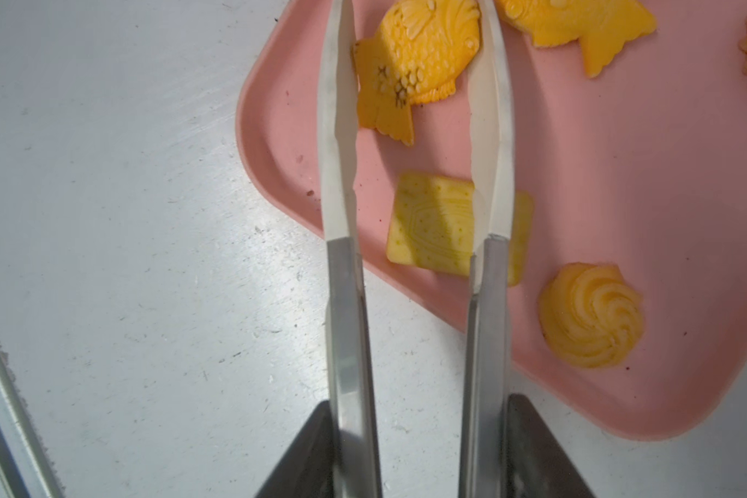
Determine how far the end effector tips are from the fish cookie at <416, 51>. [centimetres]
Estimated at 11.5 cm.
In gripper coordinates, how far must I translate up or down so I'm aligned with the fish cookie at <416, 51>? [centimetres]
The gripper should go 7.7 cm up.
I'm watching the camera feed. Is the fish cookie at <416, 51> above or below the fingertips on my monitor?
In the 2D image, the fish cookie at <416, 51> is above the fingertips.
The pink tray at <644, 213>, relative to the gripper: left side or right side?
From what I can see, right.
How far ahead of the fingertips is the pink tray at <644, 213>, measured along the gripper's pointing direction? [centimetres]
Roughly 7.4 cm.
